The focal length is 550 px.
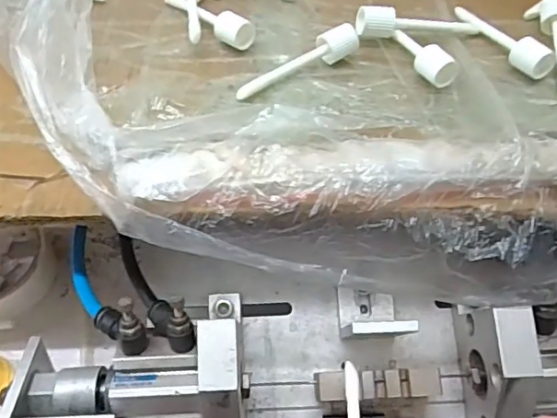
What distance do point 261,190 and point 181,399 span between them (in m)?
0.12

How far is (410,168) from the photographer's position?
270 mm

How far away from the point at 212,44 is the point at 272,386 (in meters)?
0.22

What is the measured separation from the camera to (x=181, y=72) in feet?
1.13

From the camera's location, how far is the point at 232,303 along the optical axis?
343 millimetres

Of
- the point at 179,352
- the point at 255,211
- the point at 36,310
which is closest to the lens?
the point at 255,211

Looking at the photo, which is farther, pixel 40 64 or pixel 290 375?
pixel 290 375

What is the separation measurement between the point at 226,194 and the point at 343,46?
132 millimetres

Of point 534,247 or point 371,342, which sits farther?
point 371,342

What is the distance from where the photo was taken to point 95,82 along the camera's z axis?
1.098 ft

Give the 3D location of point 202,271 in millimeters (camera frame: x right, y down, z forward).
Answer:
(-52, 42, 372)

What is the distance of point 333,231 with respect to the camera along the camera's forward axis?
26.9 centimetres

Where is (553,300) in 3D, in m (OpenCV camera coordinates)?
(0.144, 0.048, 0.291)

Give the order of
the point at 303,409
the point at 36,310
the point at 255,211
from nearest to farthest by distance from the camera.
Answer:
the point at 255,211 < the point at 303,409 < the point at 36,310

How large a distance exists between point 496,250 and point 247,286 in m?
0.16

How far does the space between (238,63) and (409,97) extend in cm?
10.8

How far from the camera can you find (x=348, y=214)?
0.26m

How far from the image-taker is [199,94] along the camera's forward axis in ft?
1.08

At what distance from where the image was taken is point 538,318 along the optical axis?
0.965 ft

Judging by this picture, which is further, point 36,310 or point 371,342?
point 36,310

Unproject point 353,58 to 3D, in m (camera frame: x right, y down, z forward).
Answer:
(0.048, -0.095, 0.350)

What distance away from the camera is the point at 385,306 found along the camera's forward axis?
0.35 m

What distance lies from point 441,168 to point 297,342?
14.9 cm
